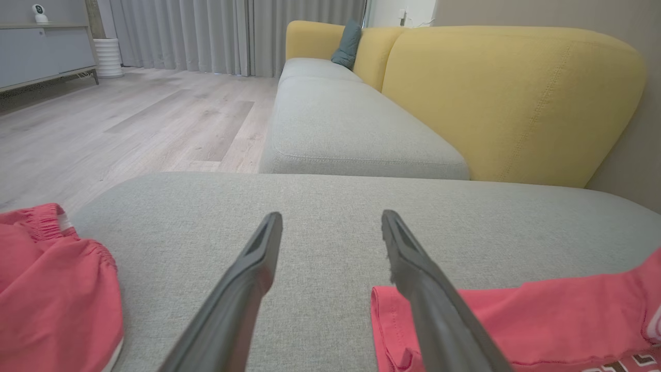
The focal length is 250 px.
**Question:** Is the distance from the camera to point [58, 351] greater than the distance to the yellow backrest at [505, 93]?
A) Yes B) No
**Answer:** B) No

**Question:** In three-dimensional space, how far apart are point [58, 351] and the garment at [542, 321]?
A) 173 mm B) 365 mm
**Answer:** B) 365 mm

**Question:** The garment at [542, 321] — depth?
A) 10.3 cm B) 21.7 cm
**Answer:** B) 21.7 cm

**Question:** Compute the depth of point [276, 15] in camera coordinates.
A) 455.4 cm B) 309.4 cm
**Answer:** B) 309.4 cm

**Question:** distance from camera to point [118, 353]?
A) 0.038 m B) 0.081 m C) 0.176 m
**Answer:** C) 0.176 m

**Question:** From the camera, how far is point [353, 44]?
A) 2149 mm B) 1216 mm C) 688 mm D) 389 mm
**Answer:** A) 2149 mm

